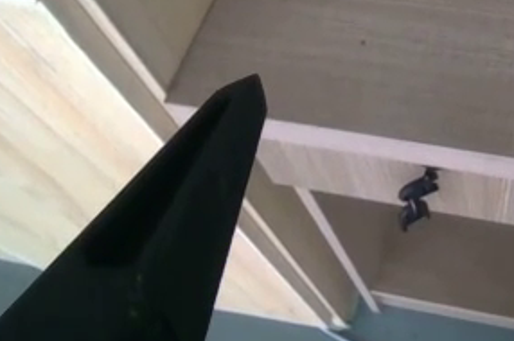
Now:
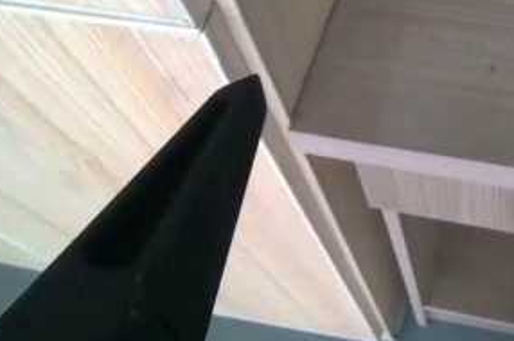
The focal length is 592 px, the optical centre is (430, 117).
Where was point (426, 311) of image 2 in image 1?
[375, 296]
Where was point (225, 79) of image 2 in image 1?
[81, 50]
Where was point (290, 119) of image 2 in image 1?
[166, 91]
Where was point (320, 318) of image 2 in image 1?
[265, 302]
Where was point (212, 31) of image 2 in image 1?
[54, 1]
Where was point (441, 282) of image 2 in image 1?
[386, 267]
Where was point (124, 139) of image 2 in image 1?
[12, 110]
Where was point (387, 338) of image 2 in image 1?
[338, 323]
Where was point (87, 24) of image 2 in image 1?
out of view
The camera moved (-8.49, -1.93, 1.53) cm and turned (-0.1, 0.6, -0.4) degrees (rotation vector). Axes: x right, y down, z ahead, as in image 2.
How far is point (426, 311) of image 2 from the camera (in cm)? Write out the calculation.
In image 1: (375, 296)
Lens distortion: small
Corrected for the turn = (375, 296) rotated by (0.1, -0.6, 0.4) degrees = (368, 295)
Disparity in x = 368 − 426 = -58 px
Pixels from centre = 368 − 430 = -62 px
Depth = (focal length × move right − pixels from centre × move ahead) / disparity = (592 × (-8.49) − (-62) × 1.53) / (-58) = (-5026.08 − (-94.86)) / (-58) = -4931.22 / (-58) = 85.0 cm
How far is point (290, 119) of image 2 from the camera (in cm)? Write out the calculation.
In image 1: (166, 91)
Lens distortion: small
Corrected for the turn = (166, 91) rotated by (0.1, -0.6, 0.4) degrees = (159, 88)
Disparity in x = 159 − 290 = -131 px
Pixels from centre = 159 − 430 = -271 px
Depth = (focal length × move right − pixels from centre × move ahead) / disparity = (592 × (-8.49) − (-271) × 1.53) / (-131) = (-5026.08 − (-414.63)) / (-131) = -4611.45 / (-131) = 35.2 cm
